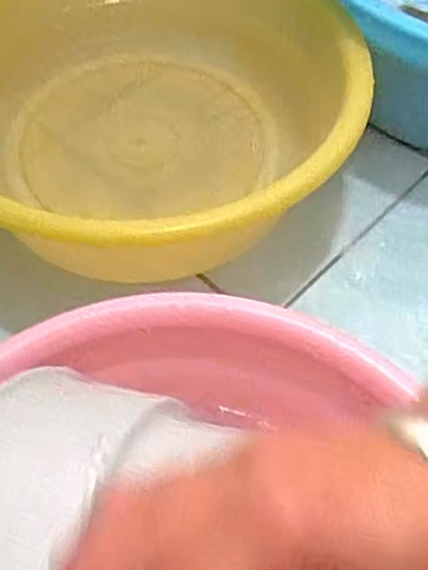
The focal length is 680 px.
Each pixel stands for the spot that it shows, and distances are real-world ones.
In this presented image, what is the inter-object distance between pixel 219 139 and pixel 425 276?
25.2 cm

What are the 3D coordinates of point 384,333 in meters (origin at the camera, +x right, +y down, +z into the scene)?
(0.159, 0.045, 0.644)

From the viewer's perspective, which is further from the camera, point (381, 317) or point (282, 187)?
point (381, 317)

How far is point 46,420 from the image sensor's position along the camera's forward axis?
14.08 inches

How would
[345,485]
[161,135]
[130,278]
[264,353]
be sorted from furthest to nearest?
[161,135] > [130,278] > [264,353] > [345,485]

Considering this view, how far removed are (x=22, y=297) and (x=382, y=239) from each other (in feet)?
1.194

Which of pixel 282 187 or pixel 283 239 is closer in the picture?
pixel 282 187

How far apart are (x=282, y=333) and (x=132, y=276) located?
0.207 meters

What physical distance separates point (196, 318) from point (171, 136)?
0.289 m

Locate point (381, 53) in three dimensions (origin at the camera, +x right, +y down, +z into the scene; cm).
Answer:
(16.0, -22.1, 65.2)

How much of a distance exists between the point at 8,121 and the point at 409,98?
16.83 inches

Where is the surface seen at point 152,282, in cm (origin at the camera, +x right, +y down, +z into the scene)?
(-6.0, -0.3, 65.1)

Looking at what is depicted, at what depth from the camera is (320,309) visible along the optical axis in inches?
25.60

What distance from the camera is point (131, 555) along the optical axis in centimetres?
24.0

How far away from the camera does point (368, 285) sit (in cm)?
67.3

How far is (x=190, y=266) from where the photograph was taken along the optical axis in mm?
645

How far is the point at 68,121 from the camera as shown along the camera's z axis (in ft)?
2.327

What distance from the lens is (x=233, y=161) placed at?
27.90 inches

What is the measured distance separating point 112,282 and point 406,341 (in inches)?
11.04

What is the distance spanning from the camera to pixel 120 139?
707 millimetres

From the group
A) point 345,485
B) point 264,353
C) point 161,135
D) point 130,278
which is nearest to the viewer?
point 345,485

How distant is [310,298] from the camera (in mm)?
656
